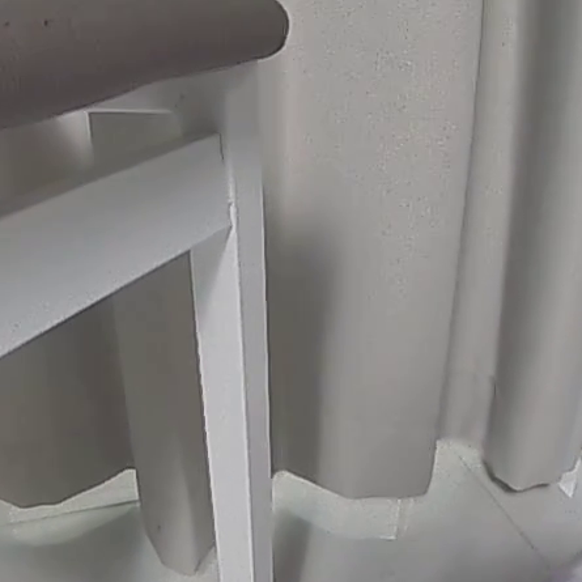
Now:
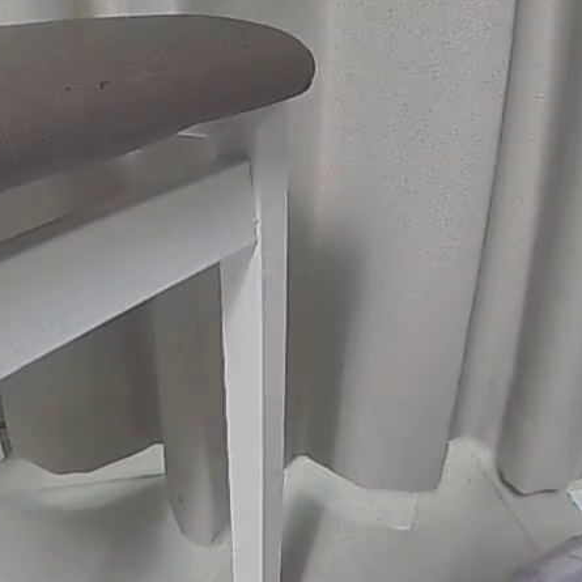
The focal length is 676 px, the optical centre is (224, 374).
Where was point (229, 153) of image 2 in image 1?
[195, 127]
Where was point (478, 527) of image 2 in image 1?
[469, 531]
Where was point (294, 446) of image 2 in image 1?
[278, 456]
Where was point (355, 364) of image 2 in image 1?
[333, 368]
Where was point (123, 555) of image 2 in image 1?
out of view
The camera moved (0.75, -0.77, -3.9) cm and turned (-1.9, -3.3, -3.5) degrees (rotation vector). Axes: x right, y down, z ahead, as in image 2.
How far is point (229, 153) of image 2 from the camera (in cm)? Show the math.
Match in image 1: (195, 127)
Lens distortion: too large to triangulate
Depth ≈ 29.5 cm
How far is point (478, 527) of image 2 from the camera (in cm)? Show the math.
Match in image 1: (469, 531)
Lens distortion: too large to triangulate
Depth ≈ 62.3 cm
